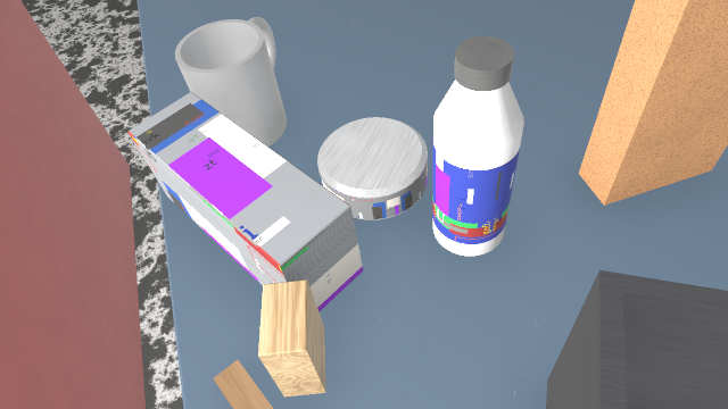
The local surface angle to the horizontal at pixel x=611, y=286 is 0°.
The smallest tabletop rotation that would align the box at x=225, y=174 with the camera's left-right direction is 44°.
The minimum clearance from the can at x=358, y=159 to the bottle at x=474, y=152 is 17 millimetres.
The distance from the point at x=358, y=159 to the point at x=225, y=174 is 102 millimetres.
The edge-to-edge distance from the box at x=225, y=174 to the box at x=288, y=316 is 4 millimetres.
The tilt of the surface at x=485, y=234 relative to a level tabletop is 90°.
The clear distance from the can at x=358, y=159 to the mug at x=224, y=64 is 61 millimetres.
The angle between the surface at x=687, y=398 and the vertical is 0°.
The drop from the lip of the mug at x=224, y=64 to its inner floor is 86 millimetres.
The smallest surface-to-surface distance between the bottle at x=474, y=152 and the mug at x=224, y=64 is 163 millimetres.
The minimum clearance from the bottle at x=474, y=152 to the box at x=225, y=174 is 59 millimetres.
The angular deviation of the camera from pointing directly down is 39°.
